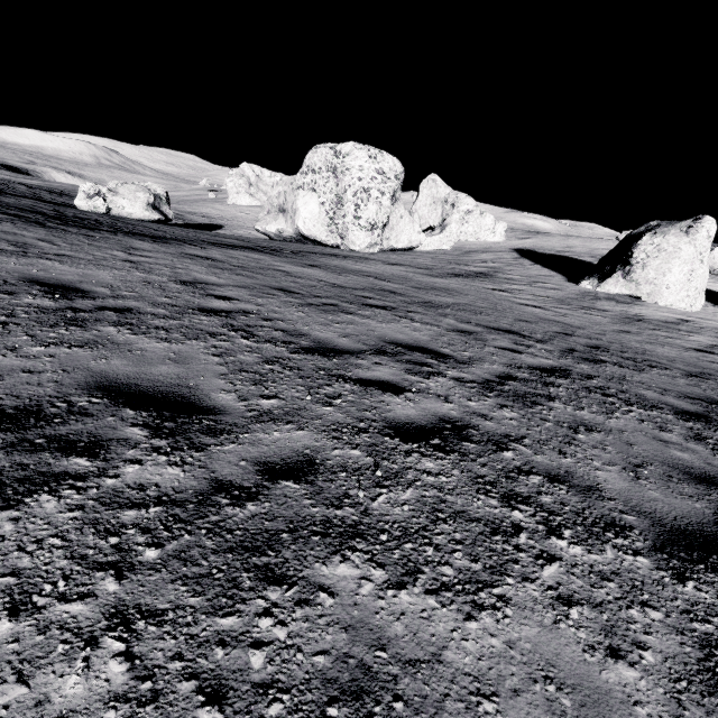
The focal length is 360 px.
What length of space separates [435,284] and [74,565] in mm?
15235

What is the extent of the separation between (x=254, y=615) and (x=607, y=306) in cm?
2055

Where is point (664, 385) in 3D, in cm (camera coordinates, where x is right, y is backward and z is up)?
(611, -718, -53)

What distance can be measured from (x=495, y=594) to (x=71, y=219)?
1877cm

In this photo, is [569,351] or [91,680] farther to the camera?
[569,351]

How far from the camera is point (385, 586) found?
1862 millimetres

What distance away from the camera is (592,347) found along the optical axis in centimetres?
944

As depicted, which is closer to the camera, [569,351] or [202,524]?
[202,524]

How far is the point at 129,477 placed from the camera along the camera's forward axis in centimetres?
223

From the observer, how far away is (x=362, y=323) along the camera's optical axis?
7.02 m

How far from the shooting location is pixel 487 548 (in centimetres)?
224

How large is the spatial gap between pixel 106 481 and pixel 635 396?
286 inches

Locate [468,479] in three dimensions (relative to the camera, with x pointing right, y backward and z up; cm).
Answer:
(88, -289, -97)

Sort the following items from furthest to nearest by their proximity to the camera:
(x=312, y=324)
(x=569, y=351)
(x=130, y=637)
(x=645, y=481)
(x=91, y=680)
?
(x=569, y=351)
(x=312, y=324)
(x=645, y=481)
(x=130, y=637)
(x=91, y=680)

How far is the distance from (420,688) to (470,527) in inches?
41.9

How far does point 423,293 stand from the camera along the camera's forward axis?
12.6m

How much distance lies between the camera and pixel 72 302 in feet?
16.4

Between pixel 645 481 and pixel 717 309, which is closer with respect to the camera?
pixel 645 481

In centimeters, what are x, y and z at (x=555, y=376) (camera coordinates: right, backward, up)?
(340, -620, -30)

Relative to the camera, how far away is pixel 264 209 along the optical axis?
1288 inches

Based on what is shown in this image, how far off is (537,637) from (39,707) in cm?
204

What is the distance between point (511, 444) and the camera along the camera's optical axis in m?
3.58

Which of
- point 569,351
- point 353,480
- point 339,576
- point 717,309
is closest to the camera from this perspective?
point 339,576
